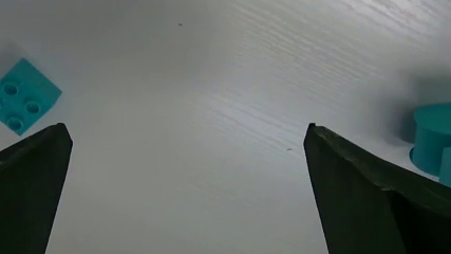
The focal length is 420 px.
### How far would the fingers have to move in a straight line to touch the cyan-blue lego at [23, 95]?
13.1 cm

